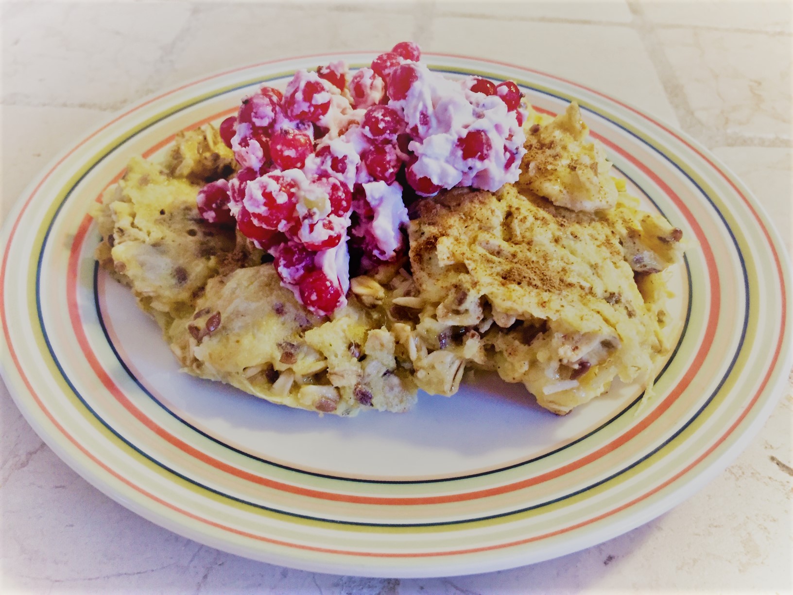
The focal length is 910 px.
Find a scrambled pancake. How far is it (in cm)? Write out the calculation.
Pixel: (426, 310)
Edge pixels: (105, 267), (663, 286)
Apparent size = sqrt((663 - 105)**2 + (286 - 267)**2) = 558 px
True size ~ 14.2 cm
Depth = focal length * true size / apparent size = 910 * 14.2 / 558 = 23.2 cm
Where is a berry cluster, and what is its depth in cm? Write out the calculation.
Pixel: (357, 164)
Edge pixels: (209, 220), (516, 90)
Apparent size = sqrt((516 - 209)**2 + (220 - 90)**2) = 333 px
True size ~ 8.5 cm
Depth = focal length * true size / apparent size = 910 * 8.5 / 333 = 23.2 cm
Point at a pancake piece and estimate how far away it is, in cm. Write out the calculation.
Pixel: (237, 297)
Edge pixels: (109, 190), (406, 409)
Apparent size = sqrt((406 - 109)**2 + (409 - 190)**2) = 369 px
True size ~ 9.5 cm
Depth = focal length * true size / apparent size = 910 * 9.5 / 369 = 23.4 cm
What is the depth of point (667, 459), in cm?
21.2
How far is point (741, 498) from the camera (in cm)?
23.3
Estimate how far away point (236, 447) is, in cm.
22.0
